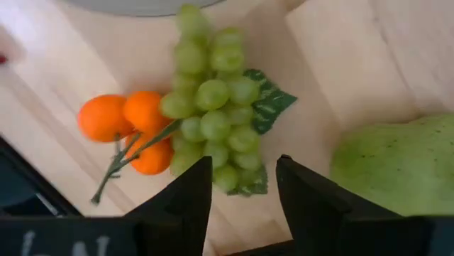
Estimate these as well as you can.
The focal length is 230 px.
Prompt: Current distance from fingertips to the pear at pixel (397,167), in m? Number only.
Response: 0.094

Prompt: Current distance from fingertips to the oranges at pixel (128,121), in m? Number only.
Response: 0.118

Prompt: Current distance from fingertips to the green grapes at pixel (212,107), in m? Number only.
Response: 0.047

